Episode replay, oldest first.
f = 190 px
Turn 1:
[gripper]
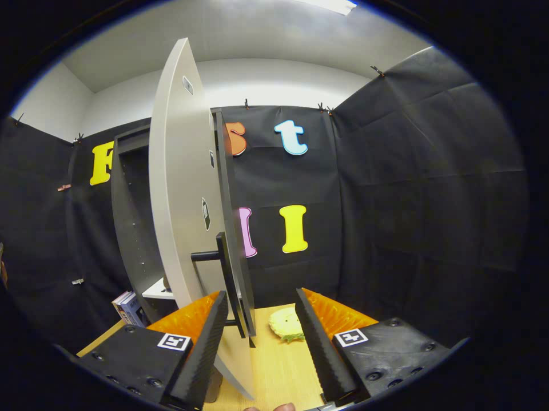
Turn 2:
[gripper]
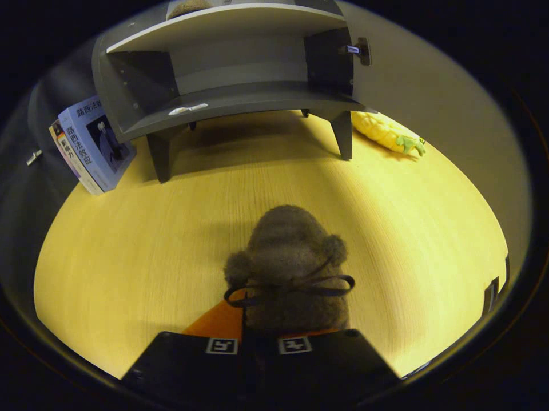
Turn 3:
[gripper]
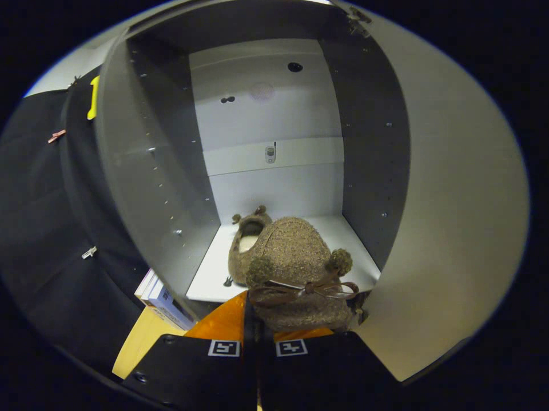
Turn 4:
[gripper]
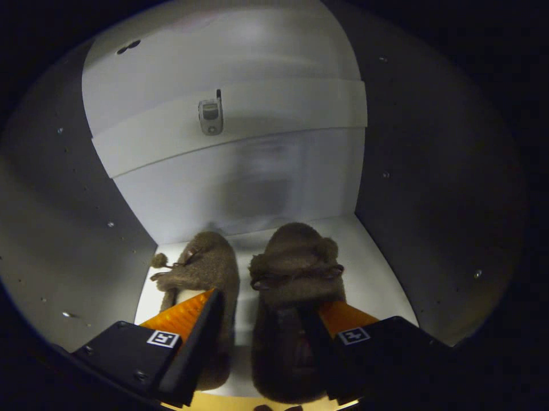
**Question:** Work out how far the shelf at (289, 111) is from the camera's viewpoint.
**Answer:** Around 187 millimeters.

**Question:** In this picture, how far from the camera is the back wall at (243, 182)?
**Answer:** Around 234 millimeters.

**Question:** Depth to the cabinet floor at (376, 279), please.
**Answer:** Around 183 millimeters.

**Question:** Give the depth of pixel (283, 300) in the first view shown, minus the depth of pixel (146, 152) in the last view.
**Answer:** 869 millimeters.

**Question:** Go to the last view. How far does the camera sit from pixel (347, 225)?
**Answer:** Around 266 millimeters.

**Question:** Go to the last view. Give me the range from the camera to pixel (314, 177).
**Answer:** Around 243 millimeters.

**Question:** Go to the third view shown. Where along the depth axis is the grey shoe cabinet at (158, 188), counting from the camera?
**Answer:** Around 258 millimeters.

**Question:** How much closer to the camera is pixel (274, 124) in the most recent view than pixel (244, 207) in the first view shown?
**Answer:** 818 millimeters.

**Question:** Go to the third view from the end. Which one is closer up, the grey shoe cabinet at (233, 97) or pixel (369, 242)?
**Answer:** Pixel (369, 242).

